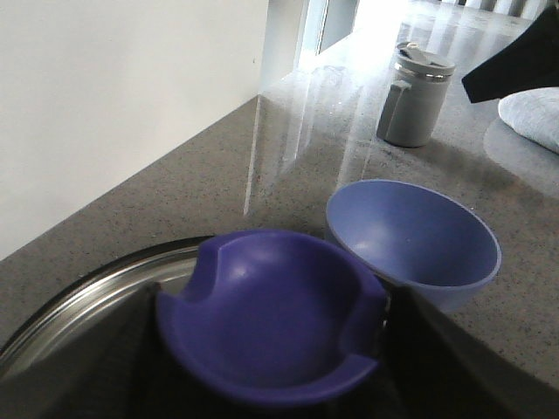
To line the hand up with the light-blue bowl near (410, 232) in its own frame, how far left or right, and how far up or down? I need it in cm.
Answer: 13.9 to the right / 12.2 down
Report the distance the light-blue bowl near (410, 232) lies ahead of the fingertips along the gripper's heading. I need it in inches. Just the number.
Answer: 11.8
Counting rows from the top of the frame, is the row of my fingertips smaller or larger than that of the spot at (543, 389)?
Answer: smaller
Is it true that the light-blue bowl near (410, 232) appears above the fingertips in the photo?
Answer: yes
